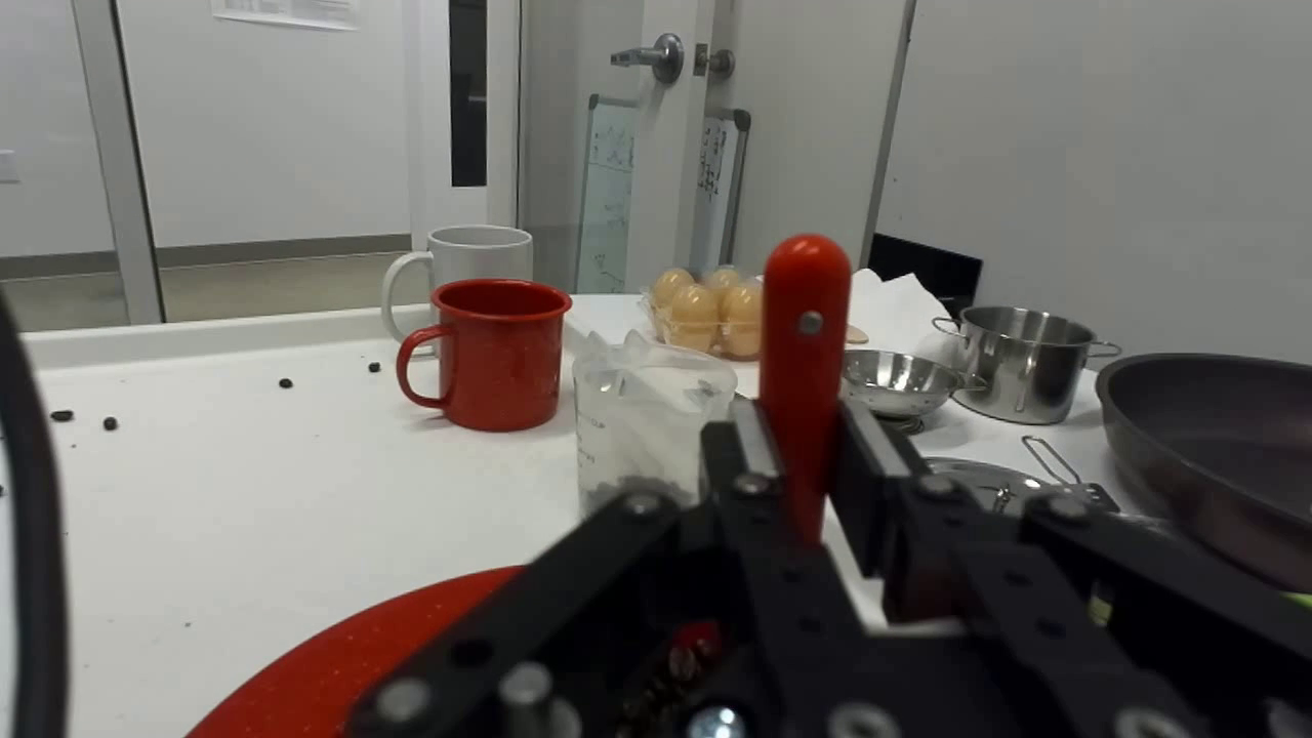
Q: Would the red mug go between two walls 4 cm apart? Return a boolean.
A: False
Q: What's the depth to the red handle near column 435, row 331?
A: About 46.2 cm from the camera.
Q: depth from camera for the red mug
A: Looks like 44.9 cm.
